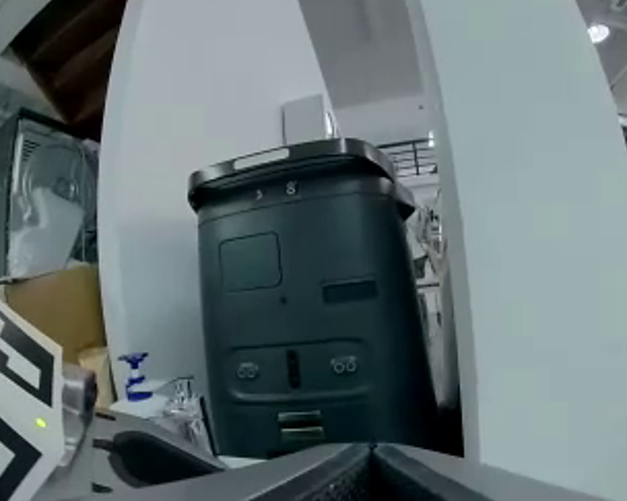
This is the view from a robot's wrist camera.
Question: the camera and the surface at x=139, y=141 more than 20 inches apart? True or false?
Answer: True

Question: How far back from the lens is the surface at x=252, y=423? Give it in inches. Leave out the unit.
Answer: 26.8

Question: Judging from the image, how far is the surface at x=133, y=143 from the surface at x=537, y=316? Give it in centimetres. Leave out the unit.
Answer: 100.4

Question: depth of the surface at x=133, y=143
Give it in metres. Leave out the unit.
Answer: 0.836

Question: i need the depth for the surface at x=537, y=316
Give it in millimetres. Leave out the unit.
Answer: 260

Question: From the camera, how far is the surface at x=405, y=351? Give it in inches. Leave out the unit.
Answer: 25.4

